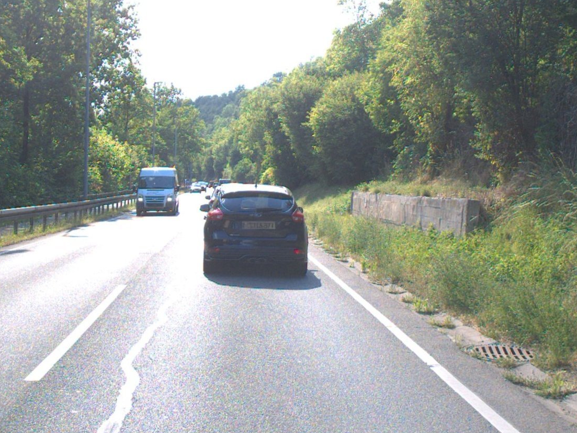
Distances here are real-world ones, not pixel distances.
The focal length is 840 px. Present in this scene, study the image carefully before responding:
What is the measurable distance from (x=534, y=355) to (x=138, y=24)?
5158 centimetres

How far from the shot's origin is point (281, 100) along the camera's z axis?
179ft

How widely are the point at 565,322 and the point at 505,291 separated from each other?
0.70m

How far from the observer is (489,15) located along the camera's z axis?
59.2 feet

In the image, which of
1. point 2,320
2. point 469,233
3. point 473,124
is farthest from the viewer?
point 473,124

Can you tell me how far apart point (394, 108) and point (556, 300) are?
26487 millimetres

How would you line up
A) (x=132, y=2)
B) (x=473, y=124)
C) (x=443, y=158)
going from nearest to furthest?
1. (x=473, y=124)
2. (x=443, y=158)
3. (x=132, y=2)

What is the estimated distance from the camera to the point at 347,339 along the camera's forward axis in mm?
8470

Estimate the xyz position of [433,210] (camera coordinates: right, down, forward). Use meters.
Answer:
(3.32, -0.13, 19.52)

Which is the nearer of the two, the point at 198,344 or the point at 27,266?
the point at 198,344

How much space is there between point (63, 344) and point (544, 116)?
1284cm

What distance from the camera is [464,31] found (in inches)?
756

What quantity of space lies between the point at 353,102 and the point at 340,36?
897 cm

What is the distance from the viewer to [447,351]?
7.85 metres

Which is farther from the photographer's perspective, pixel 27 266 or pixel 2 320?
pixel 27 266

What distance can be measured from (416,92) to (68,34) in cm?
2180

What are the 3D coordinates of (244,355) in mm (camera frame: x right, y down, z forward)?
(-392, 1171, 7519)

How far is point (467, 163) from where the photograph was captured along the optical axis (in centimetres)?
2502

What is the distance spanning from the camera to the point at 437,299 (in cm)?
1108

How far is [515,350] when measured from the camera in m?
8.32

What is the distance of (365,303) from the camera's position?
35.7 ft

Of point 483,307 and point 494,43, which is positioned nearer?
point 483,307

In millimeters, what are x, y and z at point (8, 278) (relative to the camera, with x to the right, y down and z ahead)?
(-4399, 930, 13129)
